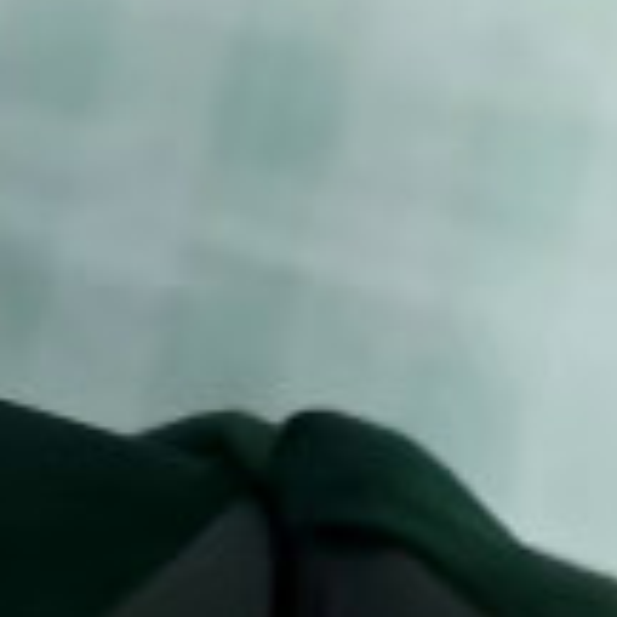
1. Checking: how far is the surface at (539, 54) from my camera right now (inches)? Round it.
16in
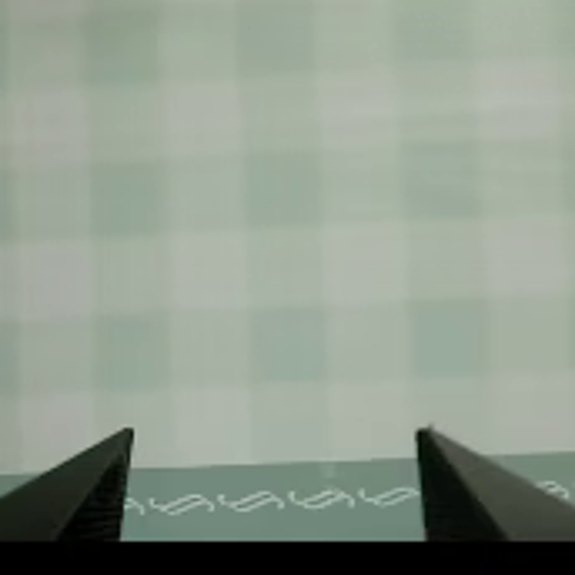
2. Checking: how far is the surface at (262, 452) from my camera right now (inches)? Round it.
15in
